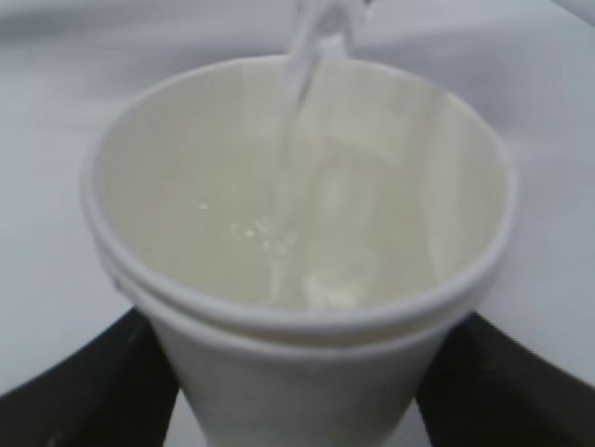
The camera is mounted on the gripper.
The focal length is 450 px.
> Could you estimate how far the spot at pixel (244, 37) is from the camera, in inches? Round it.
I'd say 14 inches.
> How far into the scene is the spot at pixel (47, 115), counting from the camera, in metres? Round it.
0.28 metres or so.
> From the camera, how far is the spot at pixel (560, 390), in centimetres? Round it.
7 centimetres.
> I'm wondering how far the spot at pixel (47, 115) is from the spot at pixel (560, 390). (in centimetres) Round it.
It's about 30 centimetres.
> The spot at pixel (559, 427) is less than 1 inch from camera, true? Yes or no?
no
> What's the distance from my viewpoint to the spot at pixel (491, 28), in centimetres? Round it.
About 38 centimetres.
